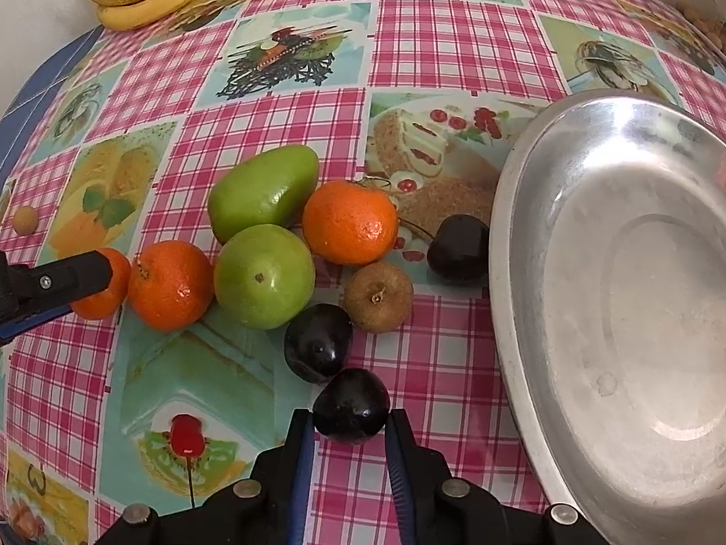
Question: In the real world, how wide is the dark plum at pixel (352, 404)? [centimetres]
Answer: Best guess: 2.3 cm.

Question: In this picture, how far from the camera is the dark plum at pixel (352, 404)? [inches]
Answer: It's about 4.5 in away.

